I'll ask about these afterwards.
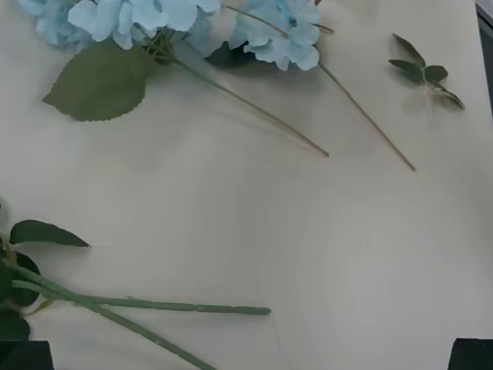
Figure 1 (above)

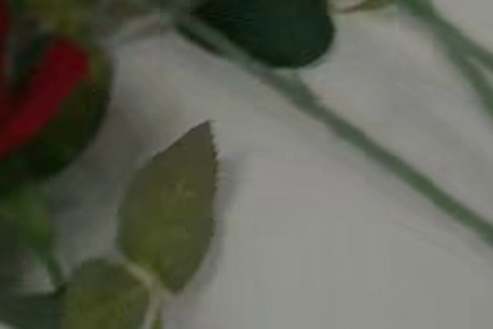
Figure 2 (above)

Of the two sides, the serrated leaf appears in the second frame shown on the left.
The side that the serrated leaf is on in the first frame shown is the left.
